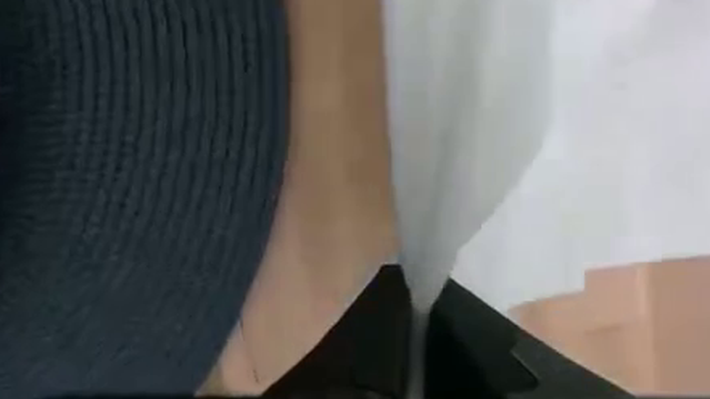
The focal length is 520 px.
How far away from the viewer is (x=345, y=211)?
0.187 metres

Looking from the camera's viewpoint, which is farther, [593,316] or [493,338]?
[593,316]

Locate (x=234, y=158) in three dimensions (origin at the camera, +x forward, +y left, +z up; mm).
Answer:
(178, 41, 14)

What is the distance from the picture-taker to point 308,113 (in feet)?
0.598

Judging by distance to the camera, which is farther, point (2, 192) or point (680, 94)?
point (680, 94)

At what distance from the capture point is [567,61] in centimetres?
19.1

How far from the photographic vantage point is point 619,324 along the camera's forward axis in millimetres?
202

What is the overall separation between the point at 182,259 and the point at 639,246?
0.171 meters

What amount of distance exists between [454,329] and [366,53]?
0.128m

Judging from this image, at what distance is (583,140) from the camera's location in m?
0.194

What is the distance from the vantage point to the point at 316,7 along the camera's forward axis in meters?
0.179

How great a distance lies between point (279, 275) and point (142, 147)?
0.064m

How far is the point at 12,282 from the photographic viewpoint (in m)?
0.174

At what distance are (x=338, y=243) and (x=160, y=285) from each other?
0.063 meters

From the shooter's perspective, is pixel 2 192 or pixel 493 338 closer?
pixel 493 338

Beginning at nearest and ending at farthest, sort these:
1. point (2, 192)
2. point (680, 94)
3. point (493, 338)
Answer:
1. point (493, 338)
2. point (2, 192)
3. point (680, 94)

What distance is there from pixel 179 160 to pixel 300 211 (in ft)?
0.146

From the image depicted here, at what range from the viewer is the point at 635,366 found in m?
0.205

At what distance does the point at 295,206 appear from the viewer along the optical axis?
0.606 feet

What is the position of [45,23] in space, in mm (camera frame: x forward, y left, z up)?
(168, 101, 58)

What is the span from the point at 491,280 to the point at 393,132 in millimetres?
66

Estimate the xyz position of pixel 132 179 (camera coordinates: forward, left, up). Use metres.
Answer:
(0.176, 0.075, 0.007)

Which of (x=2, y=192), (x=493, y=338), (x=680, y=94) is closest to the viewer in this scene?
(x=493, y=338)
